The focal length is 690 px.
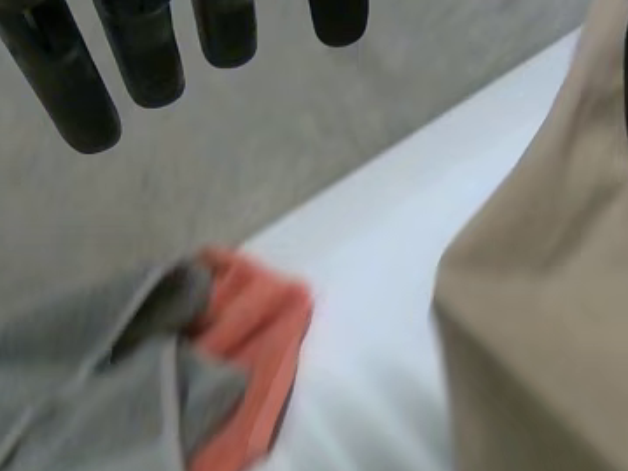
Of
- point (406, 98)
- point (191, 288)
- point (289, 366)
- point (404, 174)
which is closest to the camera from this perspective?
point (289, 366)

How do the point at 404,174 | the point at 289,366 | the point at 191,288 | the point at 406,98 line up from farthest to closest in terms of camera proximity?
the point at 406,98 > the point at 404,174 > the point at 191,288 > the point at 289,366

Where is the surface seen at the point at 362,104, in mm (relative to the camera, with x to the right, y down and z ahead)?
(50, -132, 709)

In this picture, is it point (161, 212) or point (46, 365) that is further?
point (161, 212)

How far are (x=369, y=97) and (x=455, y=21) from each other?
0.119m

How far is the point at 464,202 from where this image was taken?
18.41 inches

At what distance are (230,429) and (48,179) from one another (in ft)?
1.299

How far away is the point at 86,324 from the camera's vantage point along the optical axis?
0.414 meters

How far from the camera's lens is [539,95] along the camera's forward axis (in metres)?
0.598

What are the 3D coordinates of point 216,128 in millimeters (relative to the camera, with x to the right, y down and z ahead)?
(-93, -101, 676)

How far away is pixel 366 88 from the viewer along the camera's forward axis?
706 millimetres

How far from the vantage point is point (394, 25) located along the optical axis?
702 mm

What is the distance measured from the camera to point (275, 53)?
0.677 m

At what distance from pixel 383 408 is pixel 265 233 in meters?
0.397

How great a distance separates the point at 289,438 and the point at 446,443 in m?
0.090

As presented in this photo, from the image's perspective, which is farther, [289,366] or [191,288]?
[191,288]

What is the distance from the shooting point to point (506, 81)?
71.0 cm

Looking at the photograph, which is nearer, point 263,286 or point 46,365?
point 46,365

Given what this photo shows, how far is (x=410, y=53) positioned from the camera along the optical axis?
2.333 ft

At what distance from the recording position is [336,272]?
18.83 inches

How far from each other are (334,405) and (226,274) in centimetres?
24.0

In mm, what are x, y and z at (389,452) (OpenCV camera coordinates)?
(31, 89, 276)

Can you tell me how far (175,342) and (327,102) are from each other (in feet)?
1.171
